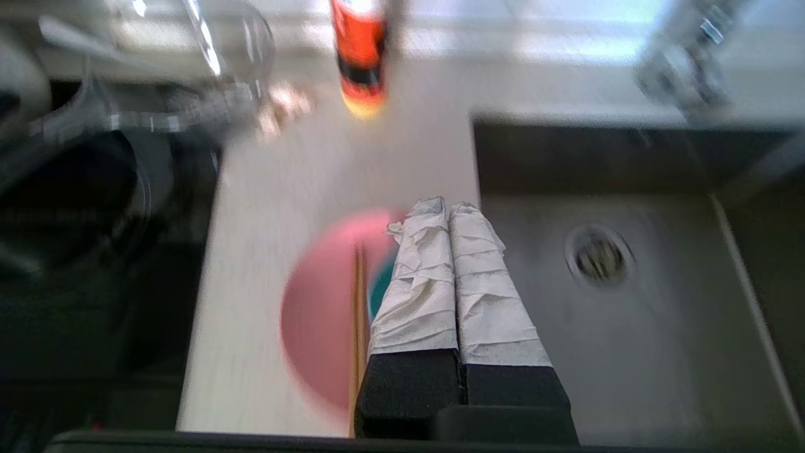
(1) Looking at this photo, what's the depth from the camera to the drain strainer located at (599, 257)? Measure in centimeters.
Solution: approximately 66.9 cm
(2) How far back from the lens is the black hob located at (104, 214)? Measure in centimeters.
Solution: approximately 43.1 cm
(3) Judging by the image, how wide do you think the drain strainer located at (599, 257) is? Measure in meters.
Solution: approximately 0.110 m
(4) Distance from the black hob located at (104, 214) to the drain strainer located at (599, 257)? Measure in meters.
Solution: approximately 0.685 m
